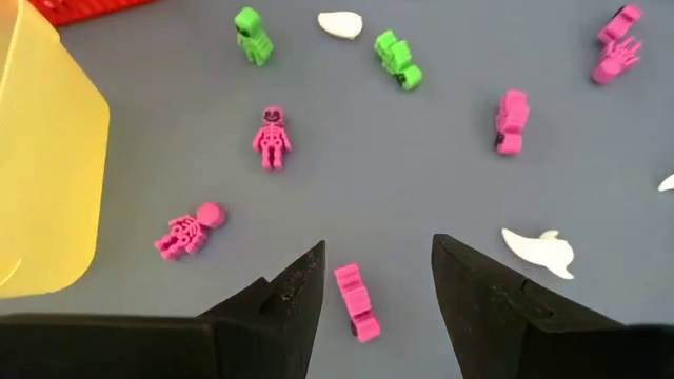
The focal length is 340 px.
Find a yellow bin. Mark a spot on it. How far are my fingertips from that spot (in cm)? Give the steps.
Where the fingertips would meet: pixel (371, 252), depth ≈ 11.0 cm
Yellow bin: pixel (47, 170), depth ≈ 13.9 cm
Ahead = object depth − fingertip depth = 13.9 − 11.0 = 2.9 cm
Right of the fingertips ≈ -13.1 cm
Down from the fingertips ≈ -2.9 cm
Distance = √(ahead² + right² + down²) = √(2.9² + (-13.1)² + (-2.9)²) = 13.7 cm
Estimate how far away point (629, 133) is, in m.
0.196
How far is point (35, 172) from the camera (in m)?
0.133
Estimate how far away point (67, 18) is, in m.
0.206
